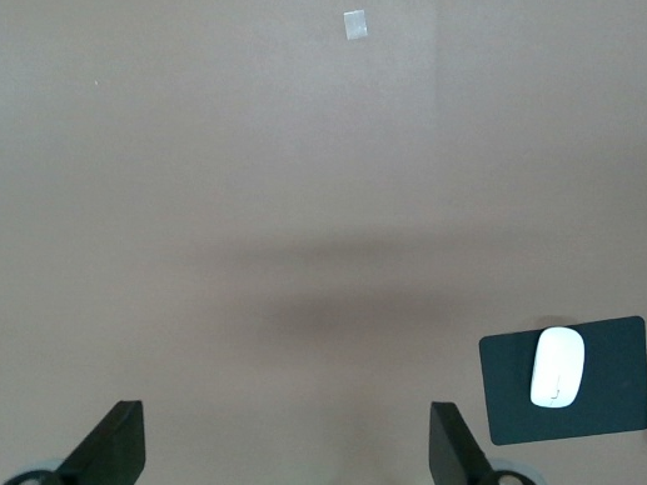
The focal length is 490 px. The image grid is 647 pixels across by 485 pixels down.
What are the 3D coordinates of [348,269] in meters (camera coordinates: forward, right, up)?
(0.628, 0.032, -0.034)

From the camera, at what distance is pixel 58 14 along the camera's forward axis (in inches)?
22.74

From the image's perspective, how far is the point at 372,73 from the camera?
56.8 centimetres

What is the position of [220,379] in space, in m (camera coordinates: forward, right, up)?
(0.680, -0.144, -0.191)

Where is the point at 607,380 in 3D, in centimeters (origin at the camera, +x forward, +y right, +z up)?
(63.7, 37.0, -18.0)

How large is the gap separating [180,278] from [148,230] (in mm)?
76

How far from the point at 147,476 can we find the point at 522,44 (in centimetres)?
78.1

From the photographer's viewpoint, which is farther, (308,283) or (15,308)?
(15,308)

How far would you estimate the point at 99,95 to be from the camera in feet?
1.964

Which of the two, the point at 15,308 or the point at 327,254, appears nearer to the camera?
the point at 327,254

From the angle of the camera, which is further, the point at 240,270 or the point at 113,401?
the point at 113,401

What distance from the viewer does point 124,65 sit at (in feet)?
1.926

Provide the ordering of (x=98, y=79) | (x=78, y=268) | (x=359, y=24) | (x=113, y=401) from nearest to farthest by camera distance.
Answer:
1. (x=359, y=24)
2. (x=98, y=79)
3. (x=78, y=268)
4. (x=113, y=401)

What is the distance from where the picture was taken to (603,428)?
2.142ft

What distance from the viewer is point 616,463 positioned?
0.664 meters

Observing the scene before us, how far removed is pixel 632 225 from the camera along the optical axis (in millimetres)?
588

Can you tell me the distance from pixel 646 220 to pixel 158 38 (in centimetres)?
63.1

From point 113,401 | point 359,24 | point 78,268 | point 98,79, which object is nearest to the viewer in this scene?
point 359,24

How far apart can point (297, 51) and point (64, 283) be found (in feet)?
1.451

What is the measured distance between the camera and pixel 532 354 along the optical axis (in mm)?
636

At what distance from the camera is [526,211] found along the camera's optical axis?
1.948 feet

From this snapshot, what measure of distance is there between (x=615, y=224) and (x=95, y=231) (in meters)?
0.661

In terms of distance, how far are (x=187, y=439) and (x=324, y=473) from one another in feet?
0.674
